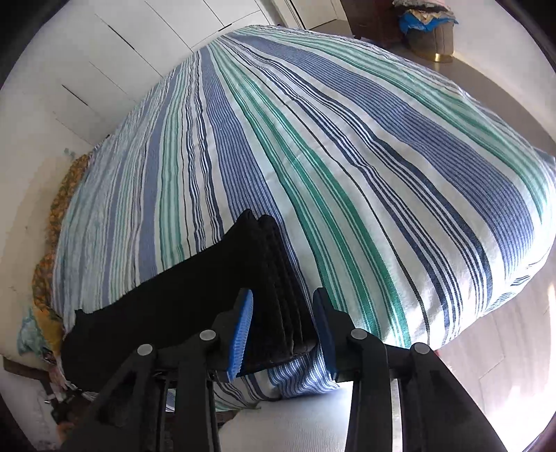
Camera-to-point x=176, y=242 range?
Around 27 centimetres

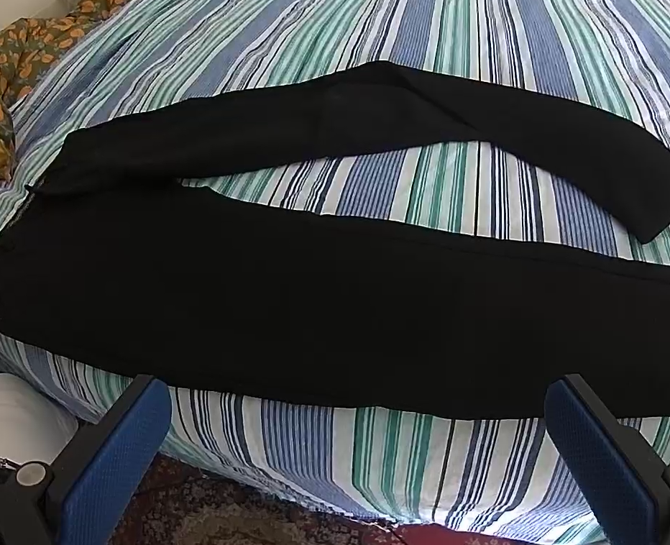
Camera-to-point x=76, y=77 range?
Around 75 centimetres

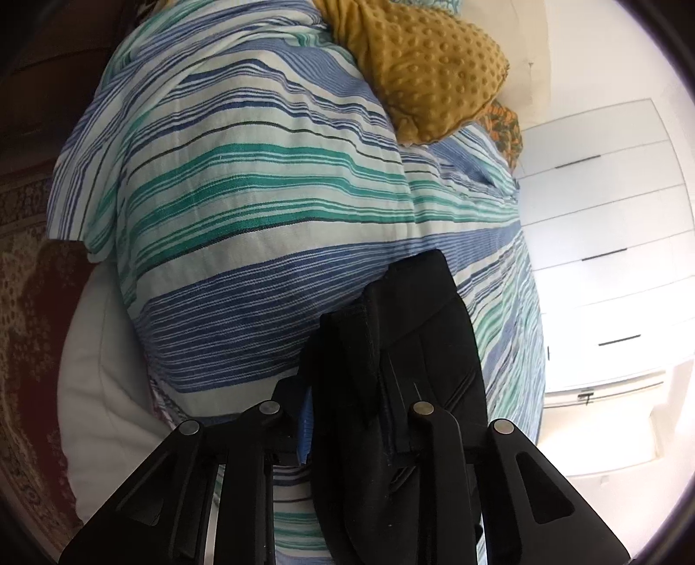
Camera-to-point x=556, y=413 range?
Around 212 centimetres

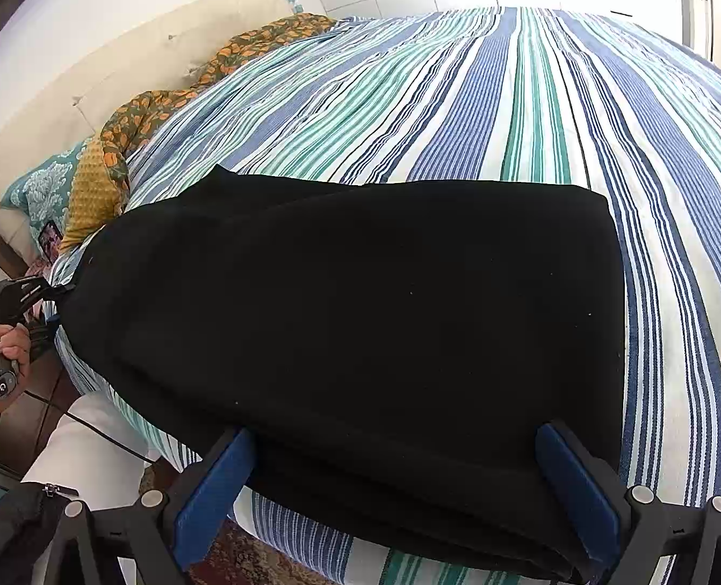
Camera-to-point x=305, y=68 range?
Around 71 centimetres

